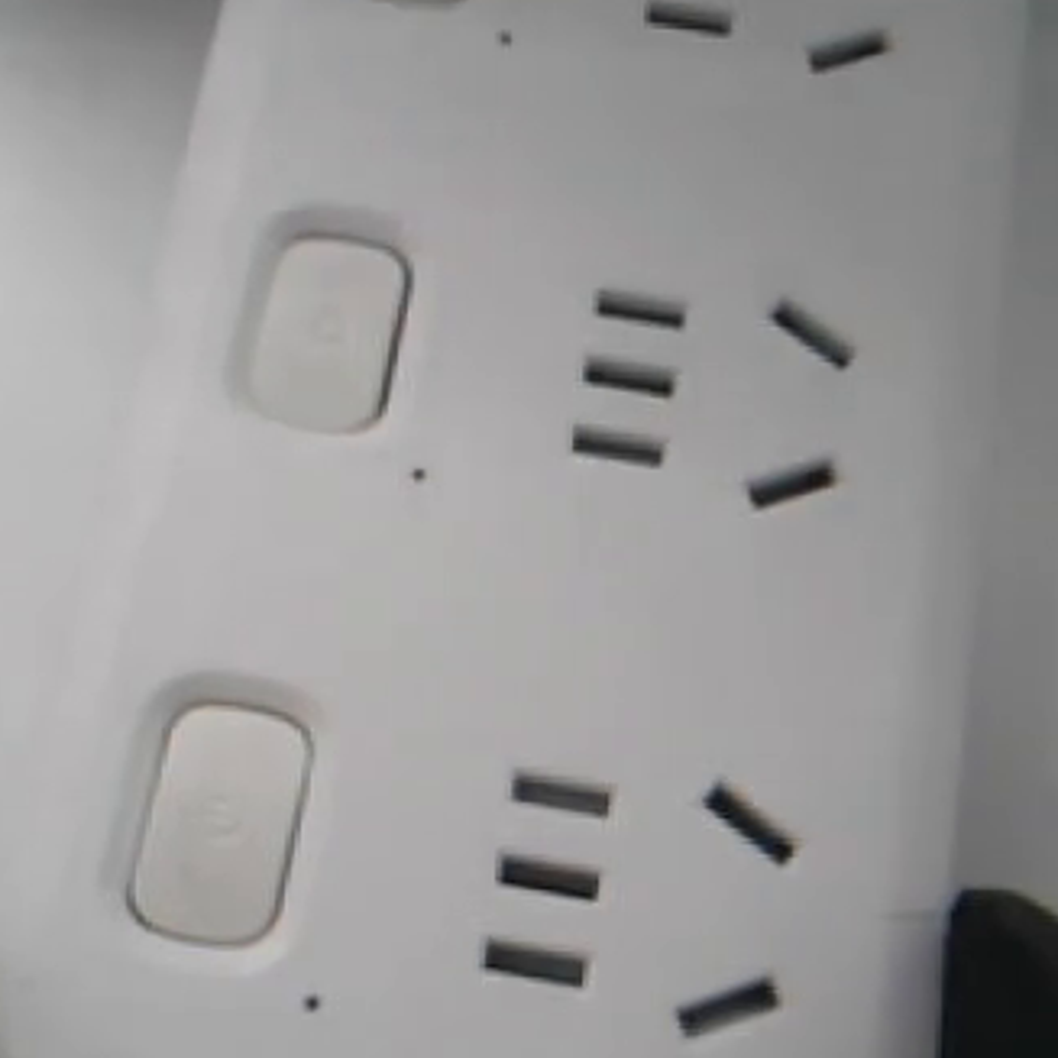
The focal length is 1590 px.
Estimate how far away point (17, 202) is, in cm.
16.4
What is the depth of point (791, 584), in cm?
12.1
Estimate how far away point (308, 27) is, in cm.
13.3
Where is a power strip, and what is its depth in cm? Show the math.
Pixel: (461, 952)
Edge pixels: (91, 595), (961, 678)
Apparent size = sqrt((961 - 91)^2 + (678 - 595)^2) = 874 px
Physical size: about 6.6 cm
Distance from the camera = focal length * physical size / apparent size = 1590 * 6.6 / 874 = 12.0 cm
